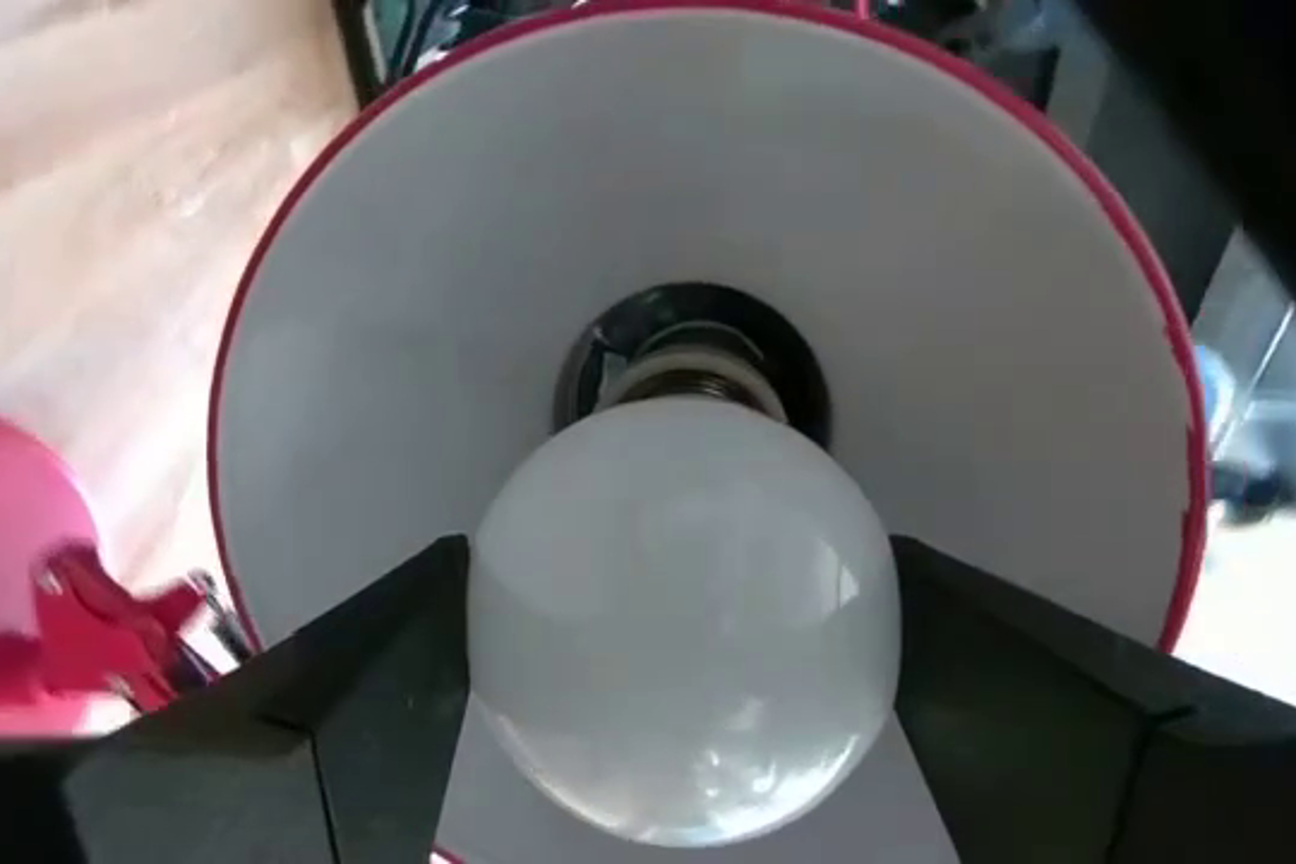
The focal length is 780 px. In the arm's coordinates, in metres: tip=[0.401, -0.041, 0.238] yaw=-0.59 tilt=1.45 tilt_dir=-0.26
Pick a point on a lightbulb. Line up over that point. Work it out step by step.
Lightbulb: pixel (680, 618)
Spot straight below the gripper: (675, 565)
Gap right in the picture: about -0.024 m
Gap up in the picture: about -0.002 m
Picture right, in the arm's axes = (cos(yaw), sin(yaw)) = (cos(-0.59), sin(-0.59)) = (0.831, -0.556)
Picture up, in the arm's axes = (-sin(yaw), cos(yaw)) = (0.556, 0.831)
Move = gap right * picture right + gap up * picture up = -0.024 * (0.831, -0.556) + (-0.002) * (0.556, 0.831) = (-0.021, 0.012) m
Goal = tip + move = (0.401, -0.041) + (-0.021, 0.012) = (0.380, -0.029) m
Distance to move = sqrt((-0.021)^2 + 0.012^2) = 0.024 m
Lined up before the move (within 0.02 m)? 0.024 >= 0.02, so no
